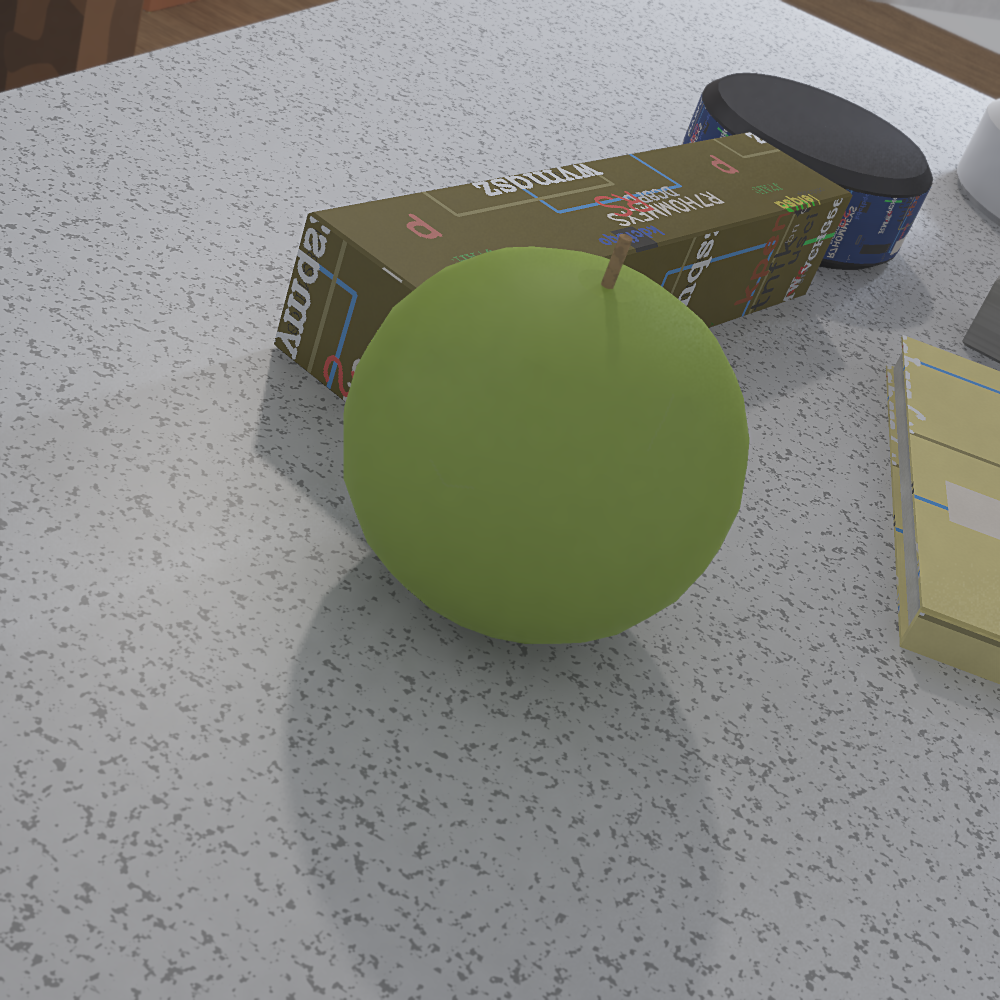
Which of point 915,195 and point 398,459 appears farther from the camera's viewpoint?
point 915,195

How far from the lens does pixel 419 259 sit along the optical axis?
354 mm

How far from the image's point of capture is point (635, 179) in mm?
434

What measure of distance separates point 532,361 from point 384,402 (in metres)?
0.03

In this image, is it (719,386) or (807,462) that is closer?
(719,386)

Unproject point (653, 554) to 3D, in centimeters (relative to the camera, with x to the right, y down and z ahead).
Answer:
(2.7, 1.0, 27.8)

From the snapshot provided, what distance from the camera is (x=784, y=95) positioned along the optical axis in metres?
0.55

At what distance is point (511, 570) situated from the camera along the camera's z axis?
276 millimetres

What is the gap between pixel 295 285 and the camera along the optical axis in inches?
14.41

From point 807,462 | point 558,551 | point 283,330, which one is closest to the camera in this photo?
point 558,551

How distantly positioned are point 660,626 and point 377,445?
0.279ft

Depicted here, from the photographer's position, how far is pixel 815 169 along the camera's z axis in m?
0.50

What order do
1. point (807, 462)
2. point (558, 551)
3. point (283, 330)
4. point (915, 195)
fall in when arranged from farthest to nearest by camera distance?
point (915, 195)
point (807, 462)
point (283, 330)
point (558, 551)

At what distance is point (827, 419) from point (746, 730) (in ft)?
0.48

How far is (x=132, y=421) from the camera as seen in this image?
0.34 metres

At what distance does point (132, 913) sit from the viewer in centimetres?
23.5

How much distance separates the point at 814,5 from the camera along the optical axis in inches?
177.51

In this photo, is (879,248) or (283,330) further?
(879,248)

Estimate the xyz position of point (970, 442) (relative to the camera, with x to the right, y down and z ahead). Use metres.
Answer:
(0.128, -0.016, 0.425)

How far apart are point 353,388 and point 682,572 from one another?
2.81 inches

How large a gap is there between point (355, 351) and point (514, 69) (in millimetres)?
267

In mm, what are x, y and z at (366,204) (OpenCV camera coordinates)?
(-32, -70, 368)

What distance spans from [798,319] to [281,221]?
0.538 feet
